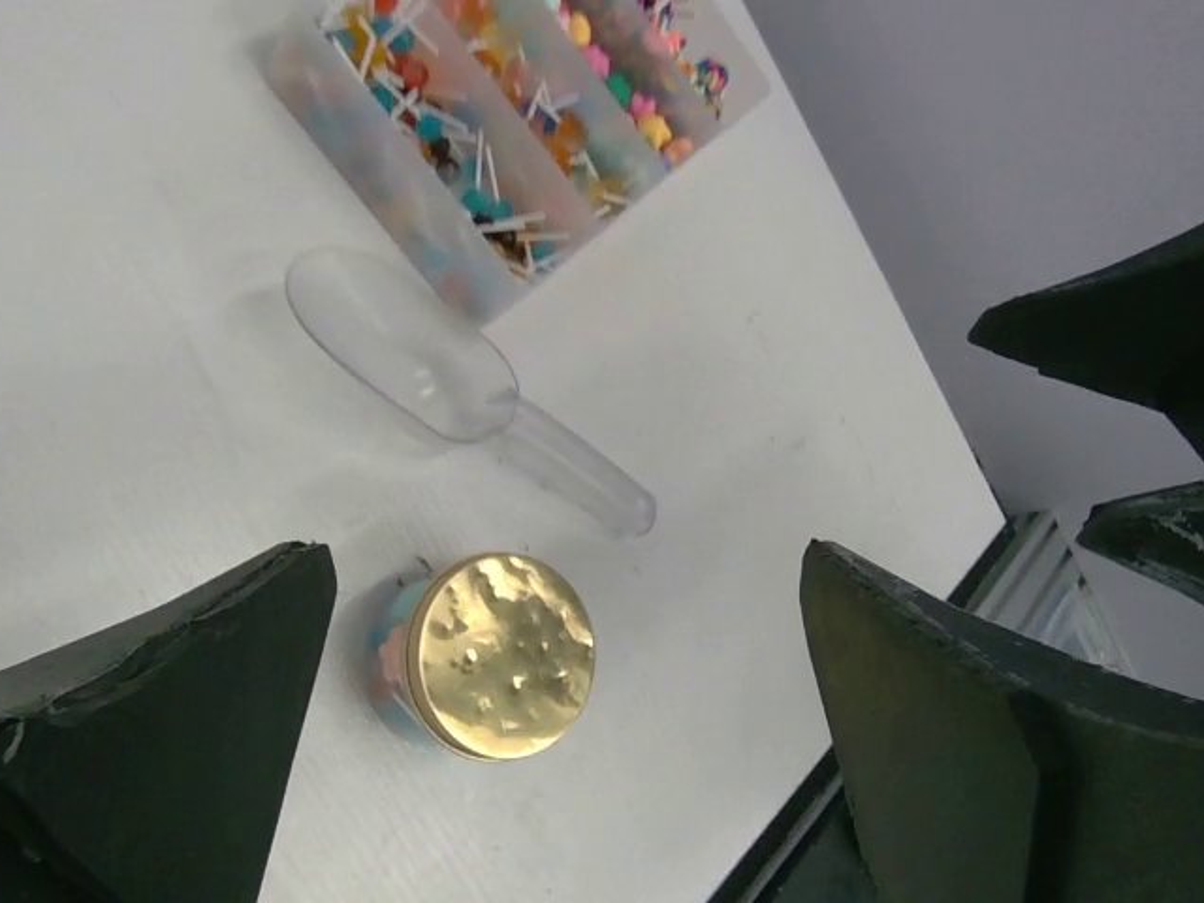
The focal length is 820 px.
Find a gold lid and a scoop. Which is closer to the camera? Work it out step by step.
Gold lid: pixel (501, 631), depth ≈ 33.2 cm
Scoop: pixel (367, 309), depth ≈ 40.6 cm
Depths: 33.2 < 40.6
Answer: gold lid
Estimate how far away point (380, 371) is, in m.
0.40
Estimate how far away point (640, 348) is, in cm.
50.5
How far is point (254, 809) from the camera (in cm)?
11.5
